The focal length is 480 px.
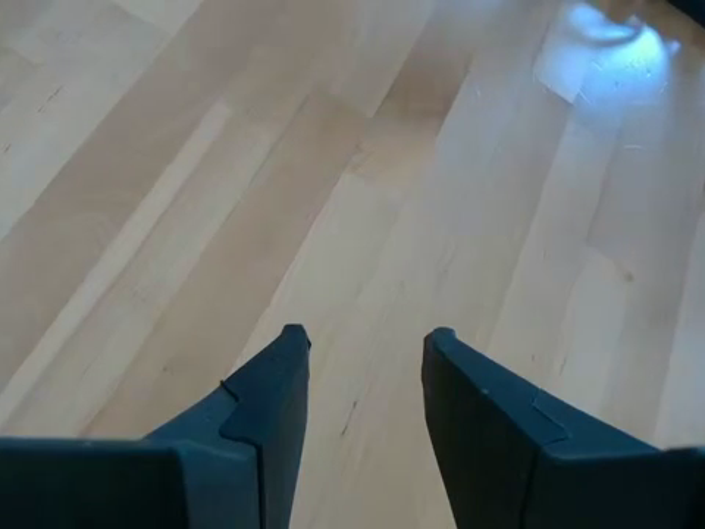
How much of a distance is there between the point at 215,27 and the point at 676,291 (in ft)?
1.319

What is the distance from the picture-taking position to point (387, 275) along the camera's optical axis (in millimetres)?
311

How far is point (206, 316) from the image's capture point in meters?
0.265

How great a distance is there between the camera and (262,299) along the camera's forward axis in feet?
0.916

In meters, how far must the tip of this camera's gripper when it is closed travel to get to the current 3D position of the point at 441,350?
0.023

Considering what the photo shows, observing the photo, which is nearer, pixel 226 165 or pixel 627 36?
pixel 226 165

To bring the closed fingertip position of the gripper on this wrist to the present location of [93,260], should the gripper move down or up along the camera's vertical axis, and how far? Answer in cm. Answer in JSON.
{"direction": "up", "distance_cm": 2.2}

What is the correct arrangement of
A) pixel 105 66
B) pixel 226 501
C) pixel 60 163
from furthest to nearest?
pixel 105 66
pixel 60 163
pixel 226 501

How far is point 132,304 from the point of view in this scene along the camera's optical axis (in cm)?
25.4

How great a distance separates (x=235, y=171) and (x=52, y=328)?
13.8 cm

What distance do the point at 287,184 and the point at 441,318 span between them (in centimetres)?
13.3

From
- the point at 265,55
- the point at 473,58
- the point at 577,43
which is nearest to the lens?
the point at 265,55

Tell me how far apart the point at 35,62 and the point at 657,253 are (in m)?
0.465

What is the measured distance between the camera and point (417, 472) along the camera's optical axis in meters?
0.280

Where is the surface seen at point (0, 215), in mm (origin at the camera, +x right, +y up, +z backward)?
(-191, 27, -244)

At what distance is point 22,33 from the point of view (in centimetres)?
27.5

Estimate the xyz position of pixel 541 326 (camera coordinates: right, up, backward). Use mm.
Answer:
(131, -44, -339)

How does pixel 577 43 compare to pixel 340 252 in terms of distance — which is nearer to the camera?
pixel 340 252

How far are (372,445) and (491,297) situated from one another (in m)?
0.130

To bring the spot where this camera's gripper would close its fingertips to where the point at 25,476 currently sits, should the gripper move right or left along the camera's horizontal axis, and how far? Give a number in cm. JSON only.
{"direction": "left", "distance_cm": 2.7}

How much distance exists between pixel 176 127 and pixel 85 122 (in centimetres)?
5.2

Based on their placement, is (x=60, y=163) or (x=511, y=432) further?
(x=60, y=163)

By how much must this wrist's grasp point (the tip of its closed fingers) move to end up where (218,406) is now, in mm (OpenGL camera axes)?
(-22, 0, 42)

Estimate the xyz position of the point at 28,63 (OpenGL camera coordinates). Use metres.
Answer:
(-0.194, 0.120, -0.271)

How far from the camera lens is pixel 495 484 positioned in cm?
7.0

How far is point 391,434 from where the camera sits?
28.2cm

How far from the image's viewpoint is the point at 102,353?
0.794 feet
